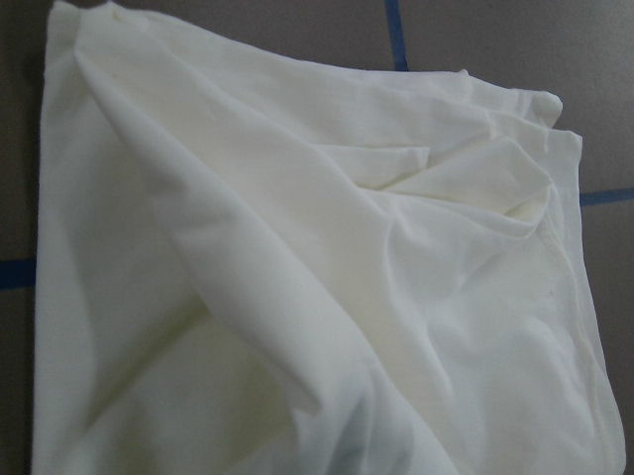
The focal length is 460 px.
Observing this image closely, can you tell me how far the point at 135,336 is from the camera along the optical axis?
0.563 feet

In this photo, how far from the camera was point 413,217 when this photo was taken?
0.239m

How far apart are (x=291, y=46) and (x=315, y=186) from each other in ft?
0.239

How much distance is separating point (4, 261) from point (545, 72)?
34.9 cm

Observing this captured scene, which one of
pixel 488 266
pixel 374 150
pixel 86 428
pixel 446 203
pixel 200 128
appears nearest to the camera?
pixel 86 428

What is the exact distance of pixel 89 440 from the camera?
163 mm

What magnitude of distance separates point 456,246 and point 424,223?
0.030 metres

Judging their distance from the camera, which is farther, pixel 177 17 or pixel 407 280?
pixel 407 280

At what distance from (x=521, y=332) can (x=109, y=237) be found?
248mm

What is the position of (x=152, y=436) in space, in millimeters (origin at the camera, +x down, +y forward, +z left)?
(73, 171, 62)

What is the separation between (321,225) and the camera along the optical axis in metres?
0.211

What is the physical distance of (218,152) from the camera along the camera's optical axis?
0.620ft

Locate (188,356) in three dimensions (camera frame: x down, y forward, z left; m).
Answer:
(0.045, 0.178, 0.050)

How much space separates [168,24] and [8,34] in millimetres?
57

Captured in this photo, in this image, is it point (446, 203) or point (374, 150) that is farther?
point (446, 203)

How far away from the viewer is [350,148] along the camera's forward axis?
22.5 cm

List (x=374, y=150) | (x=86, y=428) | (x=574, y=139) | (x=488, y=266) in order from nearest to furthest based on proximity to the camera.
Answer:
(x=86, y=428)
(x=374, y=150)
(x=488, y=266)
(x=574, y=139)

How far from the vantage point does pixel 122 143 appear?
173 mm

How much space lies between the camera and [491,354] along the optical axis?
0.280 meters

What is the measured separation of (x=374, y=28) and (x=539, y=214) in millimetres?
154

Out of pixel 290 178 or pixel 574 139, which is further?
pixel 574 139

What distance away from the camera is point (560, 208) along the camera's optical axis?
0.315 metres

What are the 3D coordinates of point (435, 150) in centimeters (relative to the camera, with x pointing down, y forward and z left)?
(-4.9, 25.3, -6.5)
